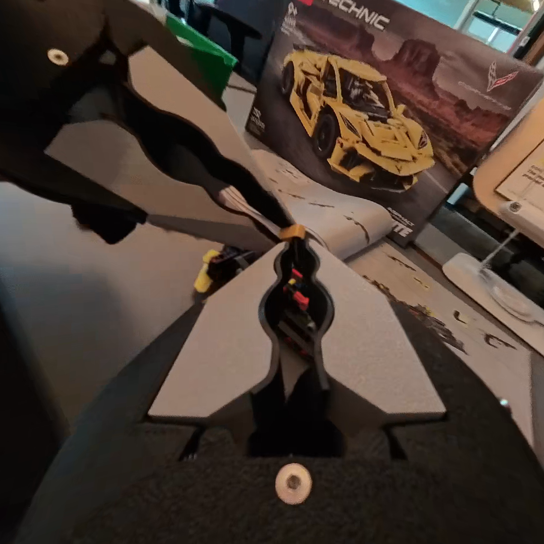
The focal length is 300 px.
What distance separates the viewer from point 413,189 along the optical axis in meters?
0.437

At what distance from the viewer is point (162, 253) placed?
0.276 m

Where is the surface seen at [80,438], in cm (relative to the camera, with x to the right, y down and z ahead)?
(-3.7, 3.3, 6.4)

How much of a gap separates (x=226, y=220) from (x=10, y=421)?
0.127 meters

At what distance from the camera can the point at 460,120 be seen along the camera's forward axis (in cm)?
37.8

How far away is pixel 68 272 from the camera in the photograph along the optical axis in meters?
0.230

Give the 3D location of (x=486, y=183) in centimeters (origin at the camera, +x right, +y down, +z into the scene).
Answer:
(30.1, -12.5, 39.5)

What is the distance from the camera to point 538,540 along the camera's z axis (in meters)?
0.042

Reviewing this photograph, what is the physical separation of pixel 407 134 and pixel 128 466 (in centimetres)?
48.8

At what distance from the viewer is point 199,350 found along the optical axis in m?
0.081

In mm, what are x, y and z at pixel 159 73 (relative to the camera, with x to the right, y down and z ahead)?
(-47, -87, 138)

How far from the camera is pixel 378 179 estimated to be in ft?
1.526

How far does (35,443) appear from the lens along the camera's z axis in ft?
0.457

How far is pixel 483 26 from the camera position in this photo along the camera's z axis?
10.679 ft

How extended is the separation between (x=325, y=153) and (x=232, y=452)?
519mm

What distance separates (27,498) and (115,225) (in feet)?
0.389
